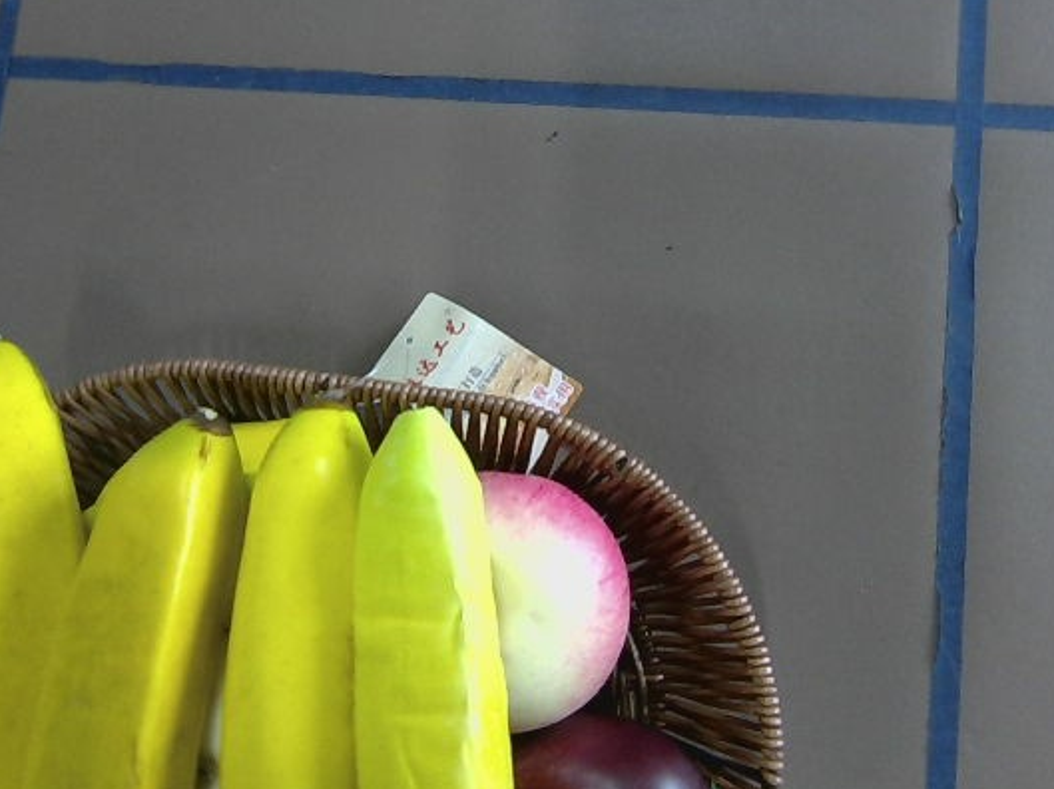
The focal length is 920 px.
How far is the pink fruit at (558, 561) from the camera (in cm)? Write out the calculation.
True span ≈ 6.9 cm
Edge pixels: (548, 479), (576, 709)
Apparent span = √((576 - 548)² + (709 - 479)²) = 232 px
Depth = focal length × true span / apparent span = 920 × 6.9 / 232 = 27.4 cm
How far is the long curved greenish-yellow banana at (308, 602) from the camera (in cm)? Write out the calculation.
True span ≈ 3.2 cm
Edge pixels: (236, 599), (352, 604)
Apparent span = √((352 - 236)² + (604 - 599)²) = 116 px
Depth = focal length × true span / apparent span = 920 × 3.2 / 116 = 25.4 cm
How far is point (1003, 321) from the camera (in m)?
0.343
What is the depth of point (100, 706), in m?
0.242
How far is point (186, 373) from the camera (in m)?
0.323
